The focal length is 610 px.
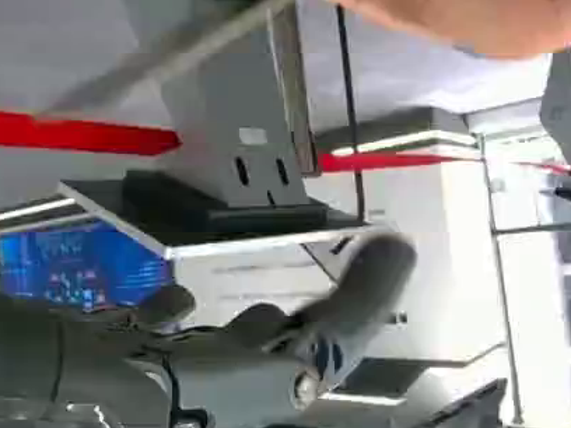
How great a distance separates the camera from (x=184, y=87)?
3.229 feet

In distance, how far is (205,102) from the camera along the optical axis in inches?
37.69

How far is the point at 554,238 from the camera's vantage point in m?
5.735

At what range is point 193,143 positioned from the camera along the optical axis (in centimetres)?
97.5

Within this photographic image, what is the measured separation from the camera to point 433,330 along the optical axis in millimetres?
5320

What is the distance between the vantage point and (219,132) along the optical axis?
96.7 cm
